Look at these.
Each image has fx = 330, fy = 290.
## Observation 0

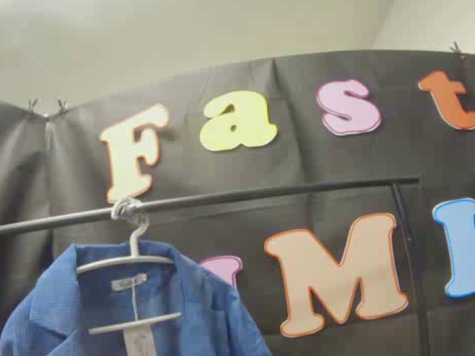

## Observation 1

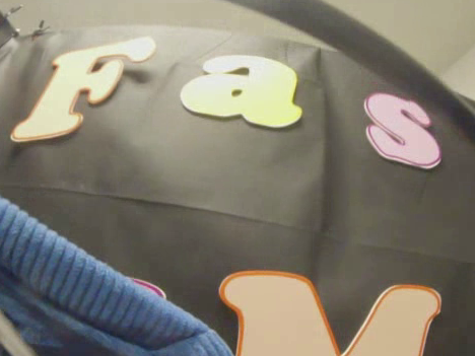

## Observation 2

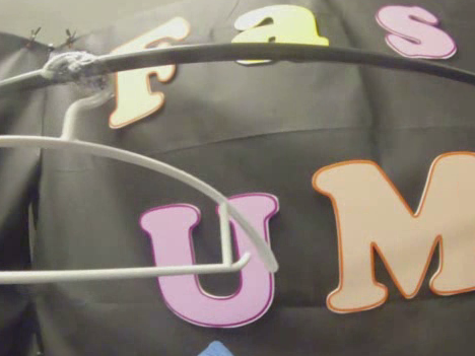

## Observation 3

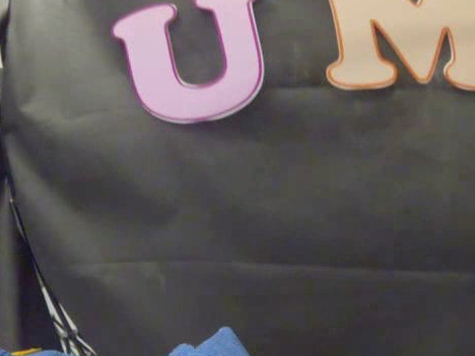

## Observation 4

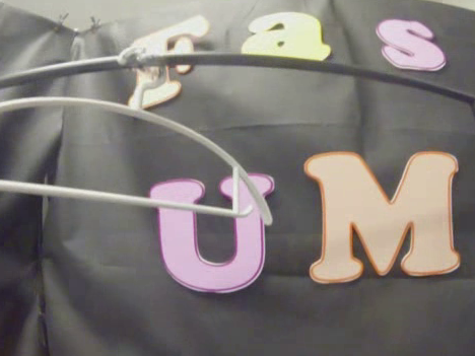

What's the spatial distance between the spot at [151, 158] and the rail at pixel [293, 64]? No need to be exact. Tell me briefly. Roughly 53 cm in a straight line.
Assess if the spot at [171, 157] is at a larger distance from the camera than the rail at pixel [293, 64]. yes
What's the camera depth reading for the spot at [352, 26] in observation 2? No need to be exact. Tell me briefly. 71 cm, roughly.
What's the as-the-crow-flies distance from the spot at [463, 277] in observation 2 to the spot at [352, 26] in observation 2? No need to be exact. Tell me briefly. About 70 cm.
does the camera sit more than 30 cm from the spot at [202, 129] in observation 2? yes
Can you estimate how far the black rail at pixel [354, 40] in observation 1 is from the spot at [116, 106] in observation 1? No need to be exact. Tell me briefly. It comes to 56 cm.
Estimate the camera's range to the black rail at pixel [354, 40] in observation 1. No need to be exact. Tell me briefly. Around 11 cm.
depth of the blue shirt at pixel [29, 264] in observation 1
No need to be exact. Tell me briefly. Somewhere near 11 cm.
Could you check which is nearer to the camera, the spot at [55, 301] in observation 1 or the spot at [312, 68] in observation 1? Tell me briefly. It's the spot at [55, 301] in observation 1.
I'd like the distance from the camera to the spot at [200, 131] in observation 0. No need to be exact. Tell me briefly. Maybe 102 cm.
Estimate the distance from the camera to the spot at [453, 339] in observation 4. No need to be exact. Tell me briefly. Looks like 51 cm.
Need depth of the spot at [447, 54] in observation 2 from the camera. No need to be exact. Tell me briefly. Roughly 63 cm from the viewpoint.
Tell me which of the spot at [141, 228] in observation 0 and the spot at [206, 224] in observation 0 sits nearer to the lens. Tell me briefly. The spot at [141, 228] in observation 0, I think.
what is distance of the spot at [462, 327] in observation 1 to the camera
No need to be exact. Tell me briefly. 38 cm or so.
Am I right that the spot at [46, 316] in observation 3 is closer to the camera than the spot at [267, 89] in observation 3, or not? no
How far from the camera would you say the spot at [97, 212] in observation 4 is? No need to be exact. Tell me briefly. It's 76 cm away.
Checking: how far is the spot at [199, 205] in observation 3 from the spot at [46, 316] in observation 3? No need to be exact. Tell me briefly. About 53 cm.
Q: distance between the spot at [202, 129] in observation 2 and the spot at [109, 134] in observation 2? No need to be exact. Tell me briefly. About 25 cm, straight-line.
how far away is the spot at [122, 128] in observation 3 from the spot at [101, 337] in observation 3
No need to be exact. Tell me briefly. Best guess: 55 cm.
